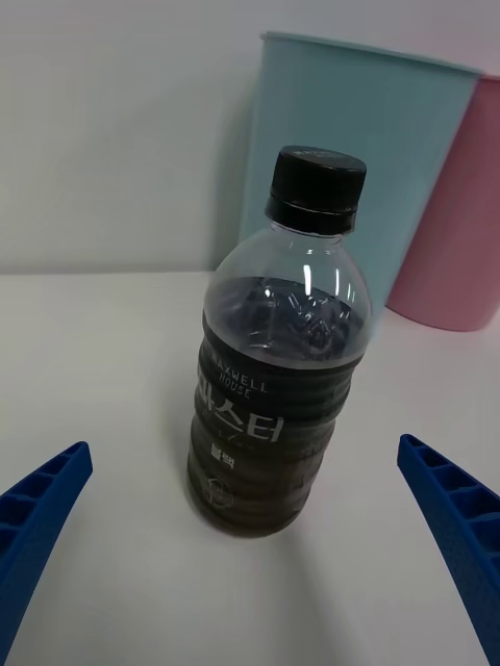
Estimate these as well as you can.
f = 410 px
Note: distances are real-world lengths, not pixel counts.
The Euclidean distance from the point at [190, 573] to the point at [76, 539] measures 6 centimetres.
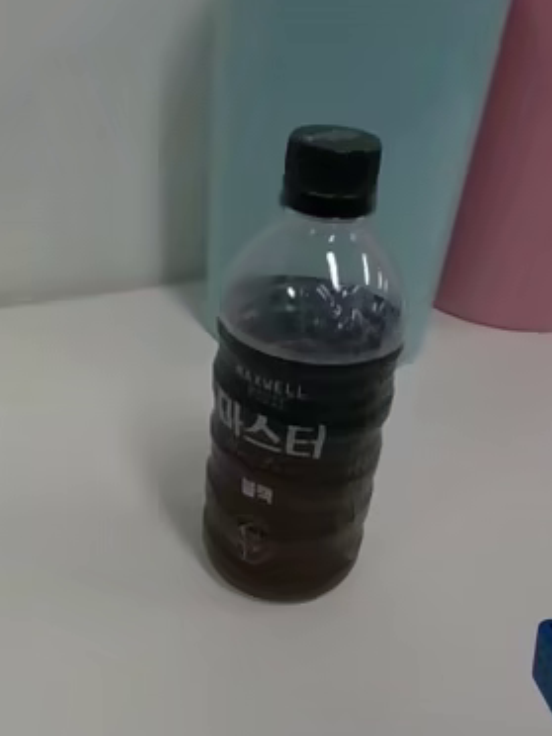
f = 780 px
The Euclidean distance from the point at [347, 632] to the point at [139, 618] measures 8 centimetres.
